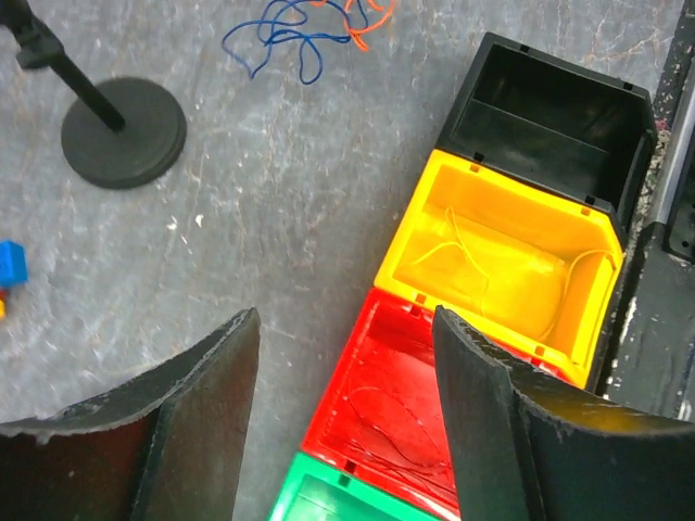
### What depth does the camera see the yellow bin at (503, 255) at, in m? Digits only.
0.417

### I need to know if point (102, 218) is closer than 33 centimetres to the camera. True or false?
false

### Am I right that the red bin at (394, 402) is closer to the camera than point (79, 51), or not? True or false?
true

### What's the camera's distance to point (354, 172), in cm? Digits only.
44.2

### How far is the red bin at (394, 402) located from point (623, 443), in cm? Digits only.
35.2

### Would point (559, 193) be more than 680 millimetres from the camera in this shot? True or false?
false

